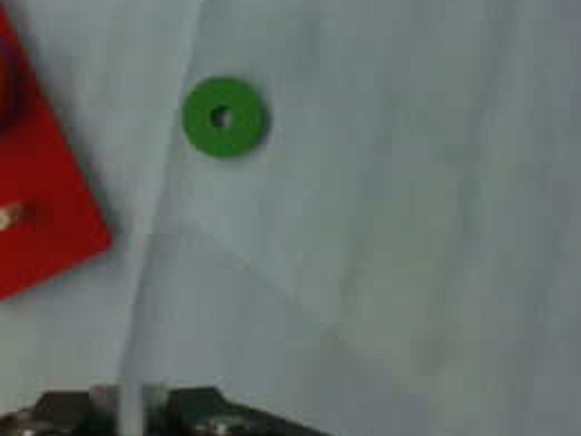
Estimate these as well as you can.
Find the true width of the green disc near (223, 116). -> 3.3 centimeters.
